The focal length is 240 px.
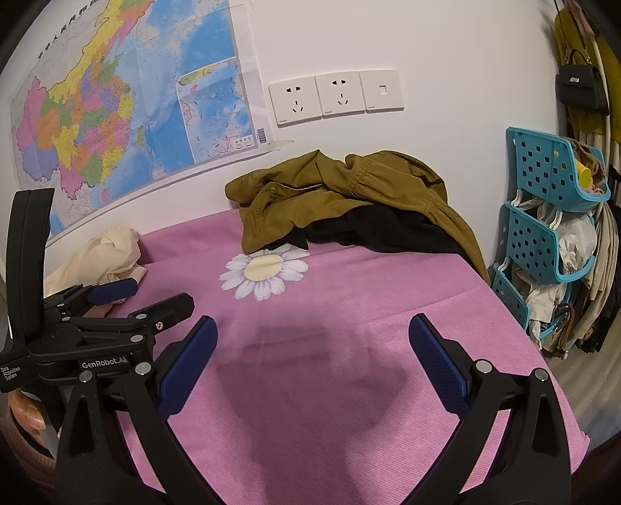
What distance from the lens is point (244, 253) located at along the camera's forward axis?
0.382 meters

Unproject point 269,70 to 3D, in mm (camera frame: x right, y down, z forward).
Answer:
(-77, -343, 344)

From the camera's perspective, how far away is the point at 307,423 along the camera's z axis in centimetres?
15.0

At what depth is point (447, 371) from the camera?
0.070 meters

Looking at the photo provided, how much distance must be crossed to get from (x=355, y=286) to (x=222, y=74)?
1.406 ft

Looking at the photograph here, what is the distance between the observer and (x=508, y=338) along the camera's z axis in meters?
0.161

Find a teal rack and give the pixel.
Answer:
(551, 218)

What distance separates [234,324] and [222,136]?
1.112ft

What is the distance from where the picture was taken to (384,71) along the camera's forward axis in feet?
1.144

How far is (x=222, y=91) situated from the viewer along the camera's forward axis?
34.3cm

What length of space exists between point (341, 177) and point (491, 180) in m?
0.460

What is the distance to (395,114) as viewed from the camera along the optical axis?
39.5cm

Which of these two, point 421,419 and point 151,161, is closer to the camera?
point 421,419

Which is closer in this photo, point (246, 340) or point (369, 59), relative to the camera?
point (246, 340)

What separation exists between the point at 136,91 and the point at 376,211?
0.518 metres

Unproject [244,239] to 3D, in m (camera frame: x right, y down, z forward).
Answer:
(-0.110, -0.025, 0.384)

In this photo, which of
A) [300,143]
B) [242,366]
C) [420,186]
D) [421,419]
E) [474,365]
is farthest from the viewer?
[300,143]

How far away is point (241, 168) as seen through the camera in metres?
0.429
